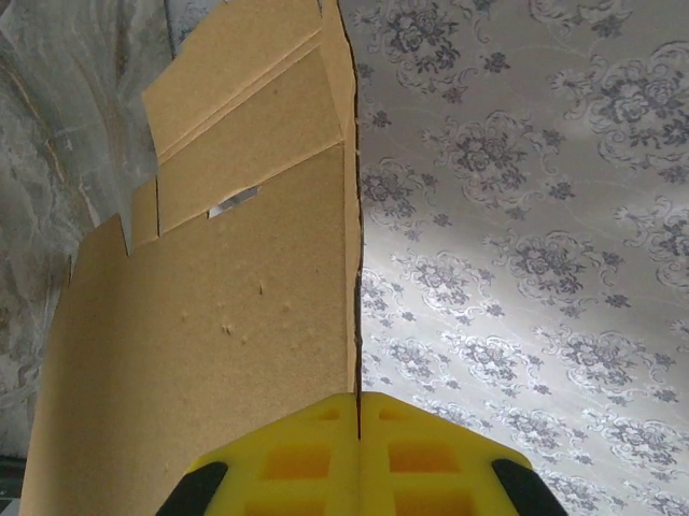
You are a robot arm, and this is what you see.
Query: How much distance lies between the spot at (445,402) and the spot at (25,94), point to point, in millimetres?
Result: 447mm.
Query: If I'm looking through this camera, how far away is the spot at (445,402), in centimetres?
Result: 44.3cm.
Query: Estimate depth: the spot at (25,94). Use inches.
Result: 11.3in.
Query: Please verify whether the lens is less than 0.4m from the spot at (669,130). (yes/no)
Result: Yes.
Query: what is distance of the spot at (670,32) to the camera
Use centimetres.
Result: 19.5cm.
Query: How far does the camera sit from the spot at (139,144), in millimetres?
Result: 384mm.
